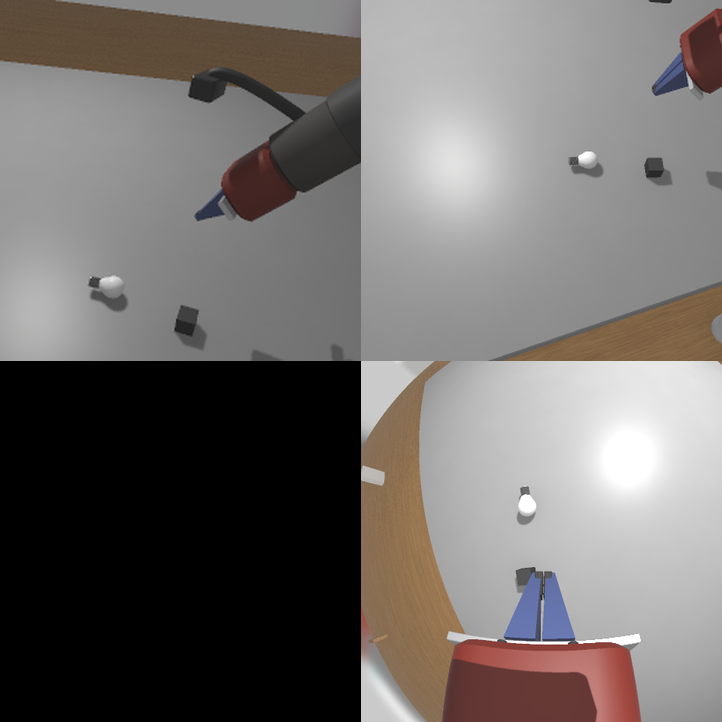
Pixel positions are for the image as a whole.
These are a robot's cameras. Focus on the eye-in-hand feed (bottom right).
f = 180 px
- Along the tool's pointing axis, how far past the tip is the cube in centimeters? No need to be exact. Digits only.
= 7
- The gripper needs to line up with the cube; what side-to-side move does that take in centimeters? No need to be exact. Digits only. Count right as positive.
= -4
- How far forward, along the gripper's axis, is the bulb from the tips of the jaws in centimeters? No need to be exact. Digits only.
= 13
